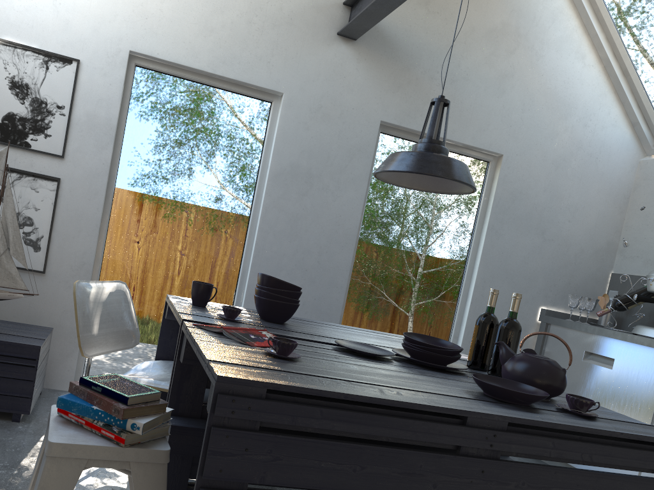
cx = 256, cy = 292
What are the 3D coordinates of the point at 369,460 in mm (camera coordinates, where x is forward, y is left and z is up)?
(1418, -278, -428)

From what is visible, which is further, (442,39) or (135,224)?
(442,39)

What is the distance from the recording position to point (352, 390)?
4.84 ft

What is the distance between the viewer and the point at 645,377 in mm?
3366

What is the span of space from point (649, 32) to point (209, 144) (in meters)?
3.09

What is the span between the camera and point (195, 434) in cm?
199

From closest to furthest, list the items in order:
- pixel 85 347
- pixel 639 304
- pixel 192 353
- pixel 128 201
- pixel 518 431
pixel 518 431 < pixel 192 353 < pixel 85 347 < pixel 128 201 < pixel 639 304

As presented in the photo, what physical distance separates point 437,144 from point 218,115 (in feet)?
5.67

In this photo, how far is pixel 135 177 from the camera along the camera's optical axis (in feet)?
11.6

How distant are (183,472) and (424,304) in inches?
101

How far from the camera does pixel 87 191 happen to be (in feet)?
11.1

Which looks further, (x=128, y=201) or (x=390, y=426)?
(x=128, y=201)

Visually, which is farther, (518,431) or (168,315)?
(168,315)

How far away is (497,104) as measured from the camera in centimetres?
396

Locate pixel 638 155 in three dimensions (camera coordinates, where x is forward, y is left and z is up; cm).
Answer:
(428, -293, 105)

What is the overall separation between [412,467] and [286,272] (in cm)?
237

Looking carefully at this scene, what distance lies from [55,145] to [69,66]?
47 cm

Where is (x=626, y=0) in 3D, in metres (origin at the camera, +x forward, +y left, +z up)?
(3.78, -2.51, 1.98)

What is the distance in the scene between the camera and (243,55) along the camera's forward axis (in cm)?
351

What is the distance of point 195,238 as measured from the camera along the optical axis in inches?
144

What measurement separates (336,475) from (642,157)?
4278mm

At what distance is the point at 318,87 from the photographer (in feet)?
12.0

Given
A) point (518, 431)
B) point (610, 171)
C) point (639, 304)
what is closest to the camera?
point (518, 431)
